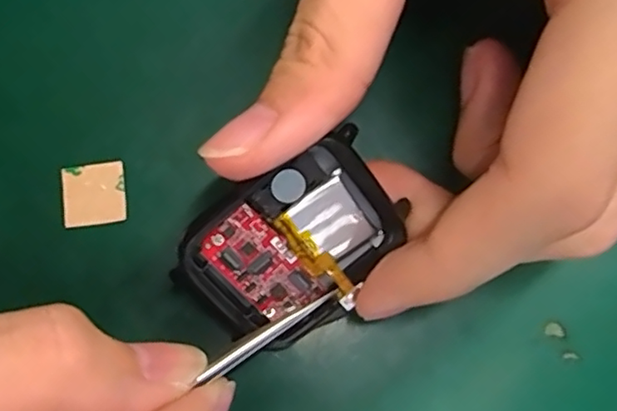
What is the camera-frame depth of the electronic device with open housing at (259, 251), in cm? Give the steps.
Edge pixels: (205, 301), (382, 186)
True size across the line of sight ≈ 4.6 cm
Size in the image = √((382 − 205)² + (301 − 186)²) = 211 px
Focal length ≈ 600 px
Depth = focal length × true size ÷ size in the image = 600 × 4.6 ÷ 211 = 13.1 cm
